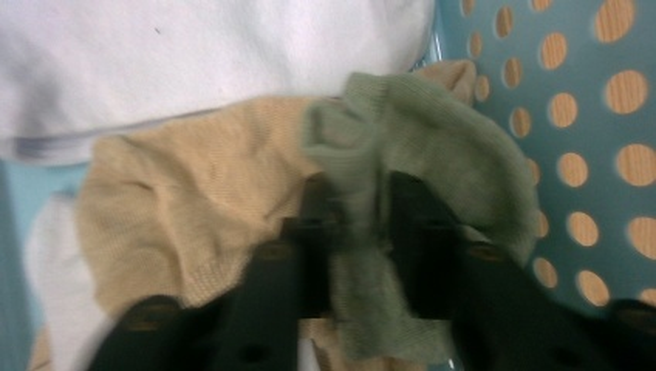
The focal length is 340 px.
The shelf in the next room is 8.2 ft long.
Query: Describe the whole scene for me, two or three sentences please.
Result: A dark gripper, blurry and close to the camera, is over a green piece of fabric that looks like a sock. Around it are tan and white fabric items inside a blue-green plastic basket. The basket wall on the right has rows of round holes with a wood-like surface showing through.
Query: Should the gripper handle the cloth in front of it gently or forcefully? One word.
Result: Gently
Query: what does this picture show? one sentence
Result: It shows a robot gripper over soft fabric items in a plastic basket with holes in its side.
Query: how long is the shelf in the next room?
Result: 8.2 ft
Query: depth from camera for the green sock at (432,146)
Give it in mm. A rough figure will do.
Result: 92 mm
